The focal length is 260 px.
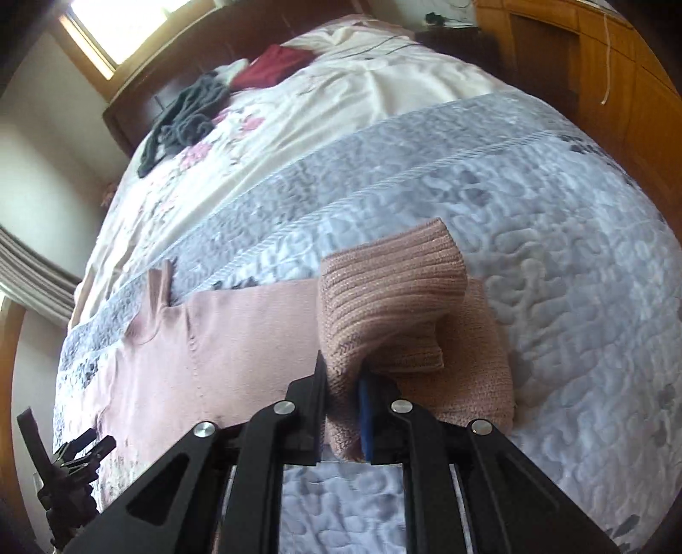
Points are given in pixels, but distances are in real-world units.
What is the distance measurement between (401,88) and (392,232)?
14.98 inches

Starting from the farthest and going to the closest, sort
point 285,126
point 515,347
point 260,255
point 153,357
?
point 285,126
point 153,357
point 260,255
point 515,347

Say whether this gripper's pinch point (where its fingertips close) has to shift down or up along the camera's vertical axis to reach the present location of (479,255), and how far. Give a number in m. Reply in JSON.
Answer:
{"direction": "up", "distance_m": 0.064}

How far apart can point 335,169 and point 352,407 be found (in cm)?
30.9

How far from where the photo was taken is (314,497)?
15.9 cm

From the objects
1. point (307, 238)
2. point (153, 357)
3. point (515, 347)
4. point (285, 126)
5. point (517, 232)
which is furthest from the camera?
point (285, 126)

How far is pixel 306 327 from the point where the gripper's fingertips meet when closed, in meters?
0.097

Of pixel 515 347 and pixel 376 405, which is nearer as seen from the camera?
pixel 376 405

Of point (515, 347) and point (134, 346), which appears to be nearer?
point (515, 347)

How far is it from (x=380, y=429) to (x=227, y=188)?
50.9 centimetres

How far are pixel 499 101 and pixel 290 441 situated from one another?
18.87 inches

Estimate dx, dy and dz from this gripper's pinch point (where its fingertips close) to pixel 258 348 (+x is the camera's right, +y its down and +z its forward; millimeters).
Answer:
(-80, 19, 107)

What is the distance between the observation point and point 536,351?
142 millimetres

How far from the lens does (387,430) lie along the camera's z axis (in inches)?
2.72

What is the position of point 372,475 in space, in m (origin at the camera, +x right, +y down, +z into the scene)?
(0.022, 0.135, 0.154)

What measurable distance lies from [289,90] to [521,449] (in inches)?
35.29

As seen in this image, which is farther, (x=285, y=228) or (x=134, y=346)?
(x=134, y=346)

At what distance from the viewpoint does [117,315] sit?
0.487 m

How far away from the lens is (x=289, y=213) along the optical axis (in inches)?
12.43

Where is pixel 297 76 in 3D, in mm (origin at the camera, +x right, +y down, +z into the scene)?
(-150, -730, 661)

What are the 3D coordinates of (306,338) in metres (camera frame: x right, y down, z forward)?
(-0.030, 0.041, 0.217)

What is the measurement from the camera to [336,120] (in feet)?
1.312

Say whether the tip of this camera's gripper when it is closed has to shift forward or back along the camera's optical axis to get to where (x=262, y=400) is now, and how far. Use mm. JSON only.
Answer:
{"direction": "forward", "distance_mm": 79}

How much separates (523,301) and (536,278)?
0.081ft

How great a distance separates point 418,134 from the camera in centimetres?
29.5

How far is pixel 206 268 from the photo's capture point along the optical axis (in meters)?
0.369

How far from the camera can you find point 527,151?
8.37 inches
